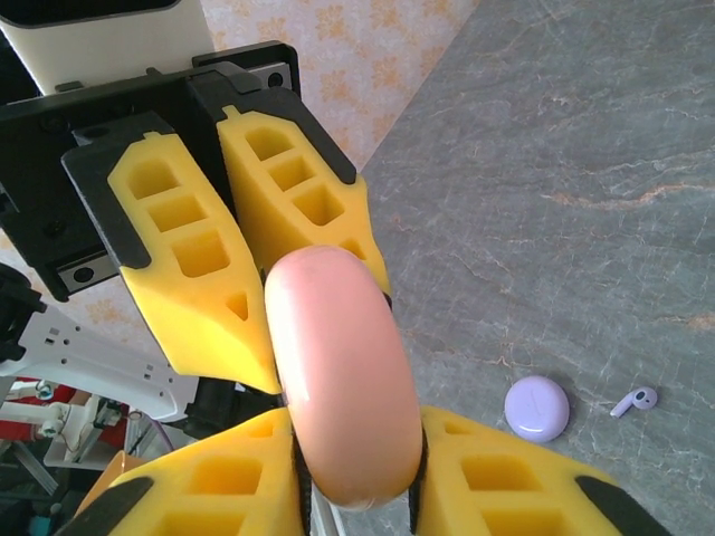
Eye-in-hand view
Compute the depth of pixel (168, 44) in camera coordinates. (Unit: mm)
Roughly 140 millimetres.
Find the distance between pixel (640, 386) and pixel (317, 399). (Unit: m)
Roughly 0.317 metres.
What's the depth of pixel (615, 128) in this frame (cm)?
Roughly 40.1 centimetres.
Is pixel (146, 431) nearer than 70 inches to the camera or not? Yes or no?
Yes.
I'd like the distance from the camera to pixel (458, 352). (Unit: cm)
Roughly 42.9 centimetres.
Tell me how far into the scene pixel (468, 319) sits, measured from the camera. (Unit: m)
Roughly 0.438 metres.
